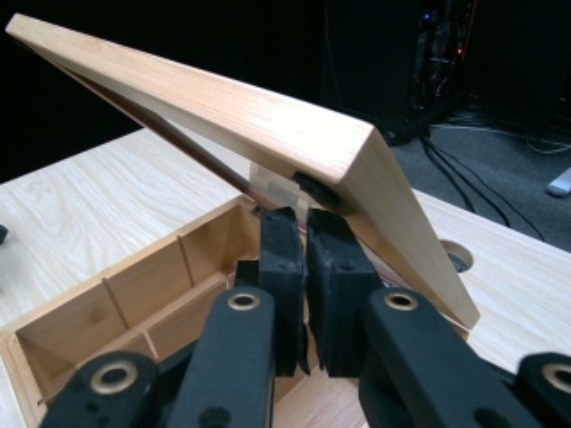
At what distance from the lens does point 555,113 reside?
6.968 feet

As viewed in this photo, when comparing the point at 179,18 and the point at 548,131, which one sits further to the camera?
the point at 548,131

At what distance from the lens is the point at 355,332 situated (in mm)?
77

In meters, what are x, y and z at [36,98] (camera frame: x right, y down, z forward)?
(-0.649, -0.300, 0.971)

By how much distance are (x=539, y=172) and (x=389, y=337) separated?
1.979 metres

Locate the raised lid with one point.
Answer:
[245,125]

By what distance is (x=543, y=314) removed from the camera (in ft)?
1.140

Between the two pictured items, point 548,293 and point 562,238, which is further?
point 562,238

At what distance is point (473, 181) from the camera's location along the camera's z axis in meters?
1.690

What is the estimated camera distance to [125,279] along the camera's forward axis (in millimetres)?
312

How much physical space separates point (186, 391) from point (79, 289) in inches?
11.26

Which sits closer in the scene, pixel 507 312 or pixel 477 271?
pixel 507 312

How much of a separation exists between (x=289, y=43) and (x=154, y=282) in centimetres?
156.3

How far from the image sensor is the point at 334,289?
74 mm

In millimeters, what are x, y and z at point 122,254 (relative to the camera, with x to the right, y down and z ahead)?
(-189, 46, 438)

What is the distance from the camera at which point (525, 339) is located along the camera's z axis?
1.080ft

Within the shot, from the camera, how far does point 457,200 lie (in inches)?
62.17

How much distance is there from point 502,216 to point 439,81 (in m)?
0.933
